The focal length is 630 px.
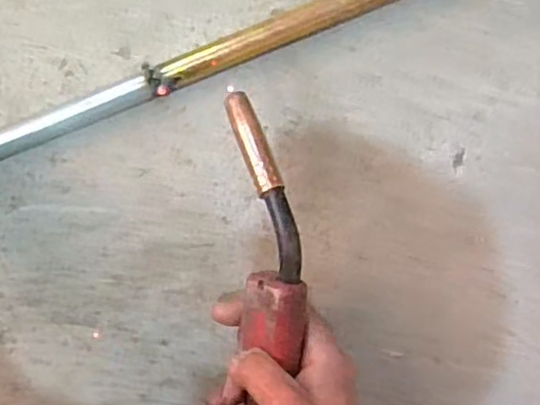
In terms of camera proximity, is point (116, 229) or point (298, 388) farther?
point (116, 229)

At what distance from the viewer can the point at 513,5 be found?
0.509 meters

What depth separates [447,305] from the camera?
0.523 m

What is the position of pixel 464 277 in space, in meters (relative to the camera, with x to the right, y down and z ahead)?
(0.153, 0.061, 0.522)

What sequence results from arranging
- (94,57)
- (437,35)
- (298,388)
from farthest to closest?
(437,35) > (94,57) > (298,388)

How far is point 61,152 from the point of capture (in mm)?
456

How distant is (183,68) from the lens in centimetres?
44.8

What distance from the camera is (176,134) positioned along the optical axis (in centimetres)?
47.0

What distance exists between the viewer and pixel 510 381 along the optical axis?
539 millimetres

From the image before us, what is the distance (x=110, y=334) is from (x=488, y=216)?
310 mm

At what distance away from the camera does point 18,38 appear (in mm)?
442

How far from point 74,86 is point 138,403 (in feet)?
0.816

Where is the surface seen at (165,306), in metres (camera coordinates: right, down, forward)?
(-0.083, 0.081, 0.482)

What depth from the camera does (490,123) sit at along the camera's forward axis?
511 mm

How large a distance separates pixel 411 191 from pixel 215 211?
0.154m

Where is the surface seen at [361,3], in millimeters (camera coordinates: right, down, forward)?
(62, -140, 461)

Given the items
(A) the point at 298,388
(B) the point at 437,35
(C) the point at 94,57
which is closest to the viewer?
(A) the point at 298,388

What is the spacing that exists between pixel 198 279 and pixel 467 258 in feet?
0.701

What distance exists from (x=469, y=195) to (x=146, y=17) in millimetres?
283

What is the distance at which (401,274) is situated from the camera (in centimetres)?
51.2

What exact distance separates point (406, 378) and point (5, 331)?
0.320 m

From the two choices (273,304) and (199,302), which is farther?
(199,302)

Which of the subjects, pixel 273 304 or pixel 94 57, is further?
pixel 94 57
